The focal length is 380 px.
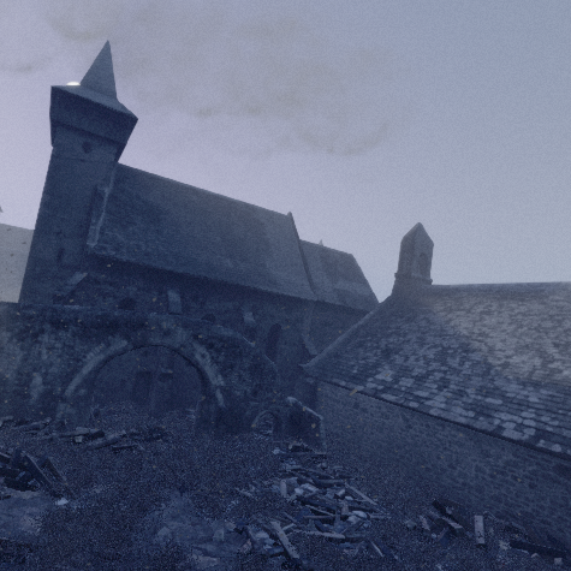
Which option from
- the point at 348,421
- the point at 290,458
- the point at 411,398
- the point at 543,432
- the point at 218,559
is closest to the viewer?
the point at 218,559

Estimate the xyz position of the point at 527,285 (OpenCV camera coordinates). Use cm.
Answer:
(1146, 1, 1962)

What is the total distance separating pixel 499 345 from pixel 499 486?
19.0 feet

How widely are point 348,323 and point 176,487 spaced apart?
57.5 feet

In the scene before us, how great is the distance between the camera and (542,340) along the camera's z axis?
1573 cm

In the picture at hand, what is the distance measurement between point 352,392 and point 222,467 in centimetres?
825

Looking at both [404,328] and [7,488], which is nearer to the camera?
[7,488]

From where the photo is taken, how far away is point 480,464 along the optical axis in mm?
13366

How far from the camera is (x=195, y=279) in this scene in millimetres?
20269

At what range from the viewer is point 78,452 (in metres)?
11.4

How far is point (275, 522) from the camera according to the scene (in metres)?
9.70

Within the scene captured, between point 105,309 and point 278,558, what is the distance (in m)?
10.4

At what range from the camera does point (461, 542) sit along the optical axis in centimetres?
1040

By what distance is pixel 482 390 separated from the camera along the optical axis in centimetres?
1487

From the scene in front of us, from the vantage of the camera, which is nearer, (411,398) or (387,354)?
(411,398)

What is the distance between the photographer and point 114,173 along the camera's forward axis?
21.5 meters

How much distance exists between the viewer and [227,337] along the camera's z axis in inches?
642

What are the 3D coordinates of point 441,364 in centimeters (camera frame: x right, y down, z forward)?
(661, 340, 1718)

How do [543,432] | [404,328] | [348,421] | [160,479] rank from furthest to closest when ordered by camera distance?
[404,328]
[348,421]
[543,432]
[160,479]

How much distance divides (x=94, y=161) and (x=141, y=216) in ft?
12.6

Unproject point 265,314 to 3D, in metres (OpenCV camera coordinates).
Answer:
(-1.27, 1.69, 22.47)

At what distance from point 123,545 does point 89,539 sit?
73cm

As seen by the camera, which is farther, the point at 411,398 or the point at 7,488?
the point at 411,398
